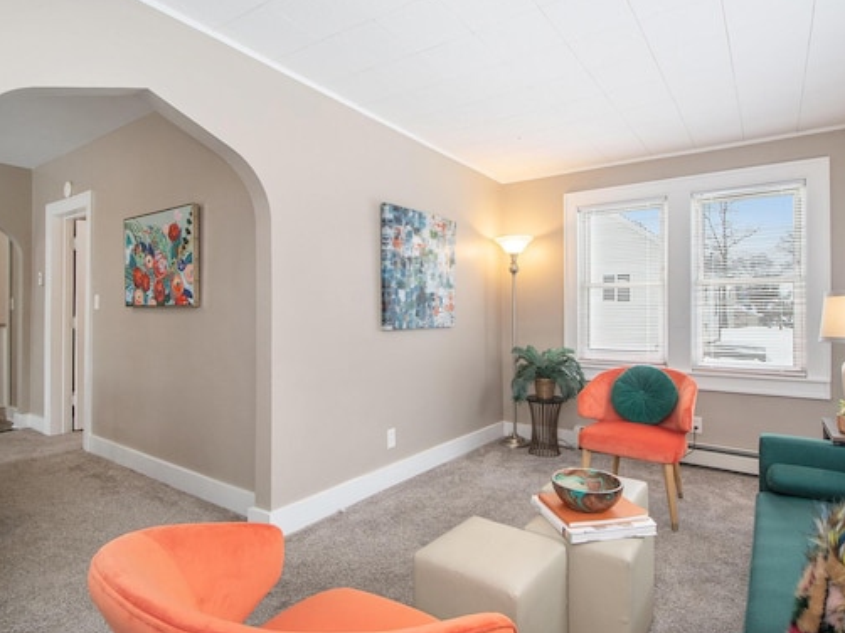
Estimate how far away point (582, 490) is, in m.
1.823
